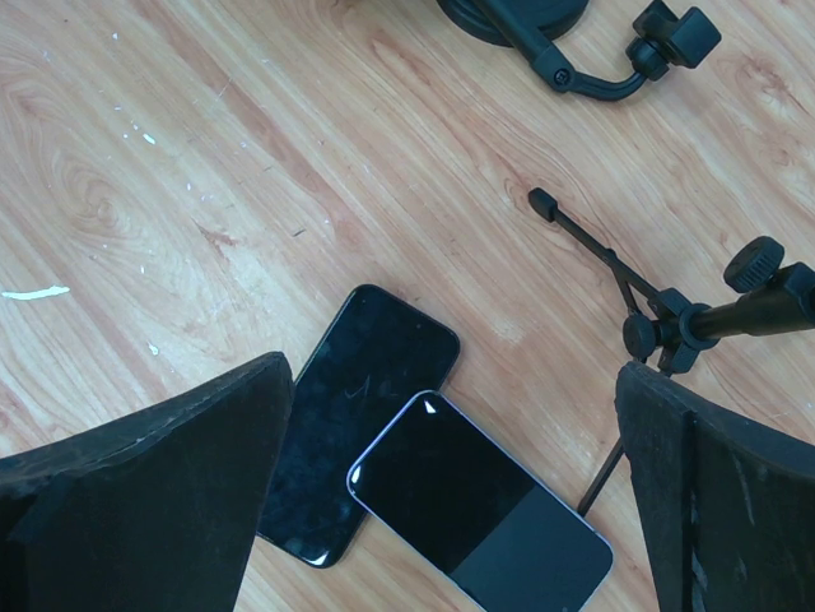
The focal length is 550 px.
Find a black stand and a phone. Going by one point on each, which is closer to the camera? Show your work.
Black stand: at (521, 24), depth ≈ 33.2 cm
Phone: at (436, 478), depth ≈ 29.6 cm
Compare the depths: 29.6 < 33.2
Closer: phone
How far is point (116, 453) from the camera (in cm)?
8.1
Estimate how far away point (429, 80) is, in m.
0.350
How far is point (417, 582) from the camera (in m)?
0.299
